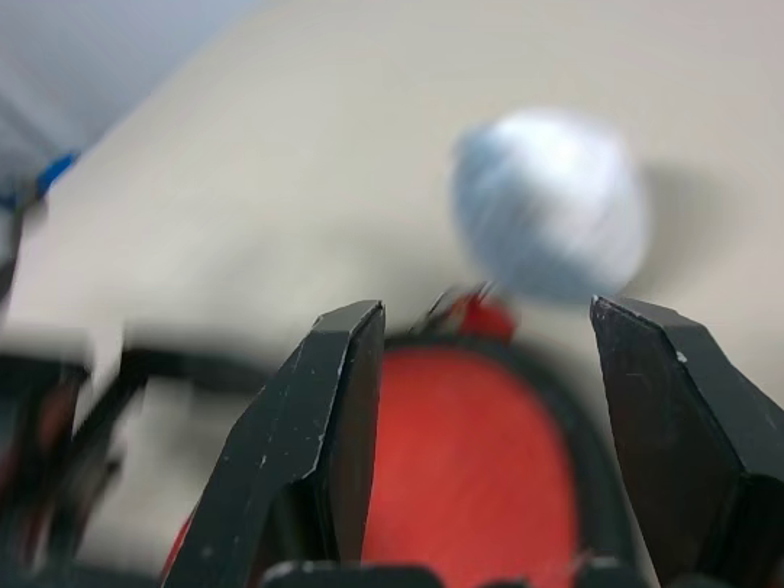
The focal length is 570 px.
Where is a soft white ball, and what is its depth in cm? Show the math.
Position in the image: (549, 200)
Endpoints: (464, 236), (639, 178)
Size in pixels = √((639 - 464)² + (236 - 178)²) = 184 px
Physical size ≈ 6.5 cm
Distance = focal length · physical size / size in pixels = 570 · 6.5 / 184 = 20.1 cm
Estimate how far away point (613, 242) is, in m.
0.19
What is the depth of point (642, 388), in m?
0.08
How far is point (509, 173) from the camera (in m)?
0.19
